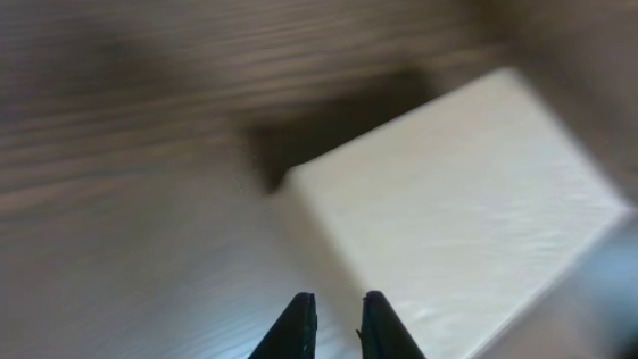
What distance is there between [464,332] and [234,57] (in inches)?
10.56

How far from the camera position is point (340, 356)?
29.8 cm

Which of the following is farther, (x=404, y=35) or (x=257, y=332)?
(x=404, y=35)

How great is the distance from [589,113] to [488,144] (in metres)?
0.28

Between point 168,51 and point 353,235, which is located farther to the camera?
point 168,51

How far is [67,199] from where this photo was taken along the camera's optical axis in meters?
0.27

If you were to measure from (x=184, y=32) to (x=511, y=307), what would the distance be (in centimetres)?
31.3

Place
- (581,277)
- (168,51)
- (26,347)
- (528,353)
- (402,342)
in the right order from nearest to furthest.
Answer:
(402,342) → (26,347) → (168,51) → (528,353) → (581,277)

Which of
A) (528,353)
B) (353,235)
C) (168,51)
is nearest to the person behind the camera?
(353,235)

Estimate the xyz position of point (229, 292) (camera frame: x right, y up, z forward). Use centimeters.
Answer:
(-6.8, -8.6, 28.4)

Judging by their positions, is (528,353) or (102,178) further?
(528,353)

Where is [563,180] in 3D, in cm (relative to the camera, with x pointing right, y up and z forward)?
(17.6, 0.0, 25.5)

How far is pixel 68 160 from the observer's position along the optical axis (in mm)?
270

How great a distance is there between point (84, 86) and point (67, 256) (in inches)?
4.86

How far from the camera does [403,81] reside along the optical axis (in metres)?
0.36

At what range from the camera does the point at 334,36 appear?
34.7cm

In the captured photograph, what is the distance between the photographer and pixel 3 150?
10.26 inches

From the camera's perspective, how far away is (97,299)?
0.852 ft

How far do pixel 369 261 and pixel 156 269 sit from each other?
16.3 cm

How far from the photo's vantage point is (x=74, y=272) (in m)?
0.26

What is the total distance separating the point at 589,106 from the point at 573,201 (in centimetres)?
25.4

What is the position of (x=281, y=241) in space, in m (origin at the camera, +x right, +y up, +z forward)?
(-0.030, -0.050, 0.301)

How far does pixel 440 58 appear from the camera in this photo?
1.237ft
